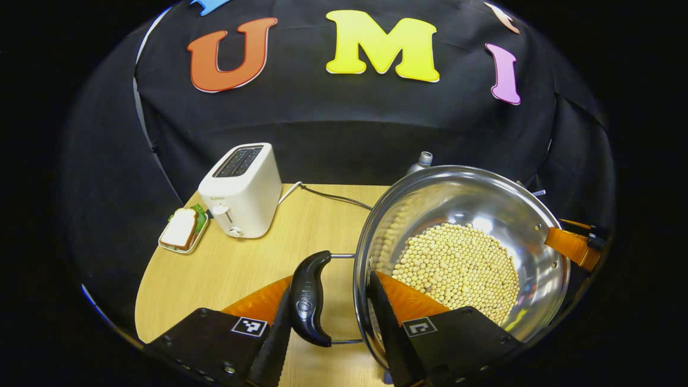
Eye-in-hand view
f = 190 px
the point at (423,247)/the point at (320,228) farther from lens = point at (320,228)
the point at (277,197)/the point at (209,177) farther from lens = point at (277,197)
the point at (327,195)/the point at (360,288) farther from lens = point at (327,195)
Distance (the point at (360,288), the point at (277,197)) (inches) = 16.3
the point at (410,315) range from camera (inches) = 3.1
range the point at (327,195) to the point at (209,177) (inches) = 11.9
